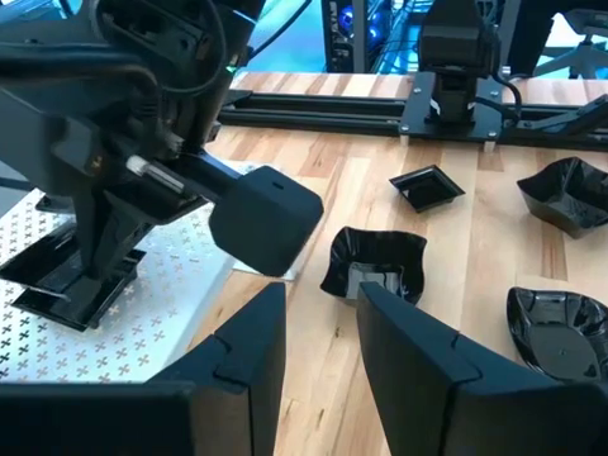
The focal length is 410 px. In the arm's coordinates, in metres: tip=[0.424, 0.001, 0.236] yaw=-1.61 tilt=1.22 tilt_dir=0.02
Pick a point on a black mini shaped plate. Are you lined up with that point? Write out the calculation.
Black mini shaped plate: at (575, 342)
Where the gripper would land if it went straight down: below the picture
Error right in the picture ≈ 0.177 m
Error up in the picture ≈ 0.112 m
Picture right, in the arm's axes = (cos(yaw), sin(yaw)) = (cos(-1.61), sin(-1.61)) = (-0.039, -0.999)
Picture up, in the arm's axes = (-sin(yaw), cos(yaw)) = (0.999, -0.039)
Move = error right * picture right + error up * picture up = 0.177 * (-0.039, -0.999) + 0.112 * (0.999, -0.039) = (0.105, -0.181) m
New position = tip + move = (0.424, 0.001) + (0.105, -0.181) = (0.529, -0.180) m
Length of the move = sqrt(0.105^2 + (-0.181)^2) = 0.209 m
Lined up (within 0.02 m)? 0.209 >= 0.02, so no
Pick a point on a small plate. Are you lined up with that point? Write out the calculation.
Small plate: at (426, 185)
Where the gripper would land if it went straight down: below the picture
Error right in the picture ≈ 0.118 m
Error up in the picture ≈ 0.331 m
Picture right, in the arm's axes = (cos(yaw), sin(yaw)) = (cos(-1.61), sin(-1.61)) = (-0.039, -0.999)
Picture up, in the arm's axes = (-sin(yaw), cos(yaw)) = (0.999, -0.039)
Move = error right * picture right + error up * picture up = 0.118 * (-0.039, -0.999) + 0.331 * (0.999, -0.039) = (0.326, -0.131) m
New position = tip + move = (0.424, 0.001) + (0.326, -0.131) = (0.750, -0.130) m
Length of the move = sqrt(0.326^2 + (-0.131)^2) = 0.351 m
Lined up (within 0.02 m)? 0.351 >= 0.02, so no
